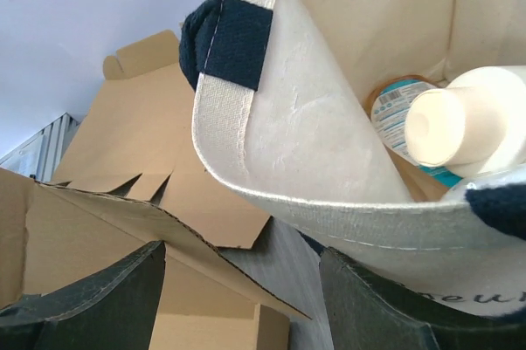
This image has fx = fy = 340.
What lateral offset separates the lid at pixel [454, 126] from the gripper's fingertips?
Right 12.8cm
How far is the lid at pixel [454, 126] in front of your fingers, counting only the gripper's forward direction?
Approximately 8.9cm
